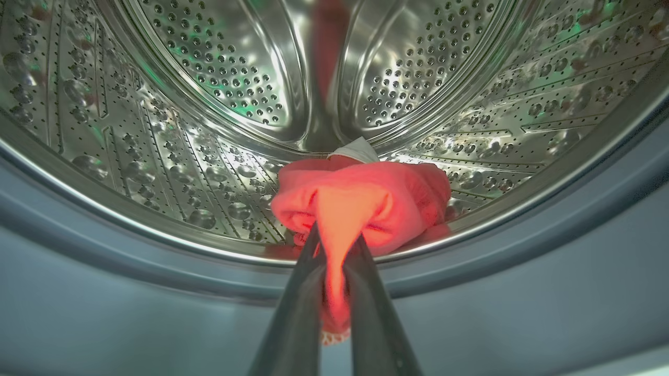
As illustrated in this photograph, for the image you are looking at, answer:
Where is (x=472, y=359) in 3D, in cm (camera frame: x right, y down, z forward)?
(6.0, 7.9, 10.8)

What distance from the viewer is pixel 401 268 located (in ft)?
0.487

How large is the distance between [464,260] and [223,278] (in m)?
0.139

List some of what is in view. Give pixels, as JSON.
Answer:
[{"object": "smooth curved paddle", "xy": [319, 120]}, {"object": "steel drum", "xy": [209, 68]}, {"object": "red garment", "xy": [402, 195]}]

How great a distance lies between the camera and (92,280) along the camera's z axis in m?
0.117

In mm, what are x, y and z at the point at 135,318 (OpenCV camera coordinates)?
(-97, 67, 117)

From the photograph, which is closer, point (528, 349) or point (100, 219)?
point (528, 349)

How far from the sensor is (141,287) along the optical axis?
12.9 centimetres

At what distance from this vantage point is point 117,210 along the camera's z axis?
0.475 ft

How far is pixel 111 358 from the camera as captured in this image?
0.334 feet

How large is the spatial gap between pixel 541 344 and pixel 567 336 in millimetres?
10

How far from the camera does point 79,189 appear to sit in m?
0.134

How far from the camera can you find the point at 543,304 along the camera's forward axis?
0.334 ft

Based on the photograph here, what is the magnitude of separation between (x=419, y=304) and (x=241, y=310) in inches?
3.88

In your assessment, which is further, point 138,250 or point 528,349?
point 138,250

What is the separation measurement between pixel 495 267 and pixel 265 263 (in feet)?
0.432

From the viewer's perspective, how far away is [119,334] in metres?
0.109
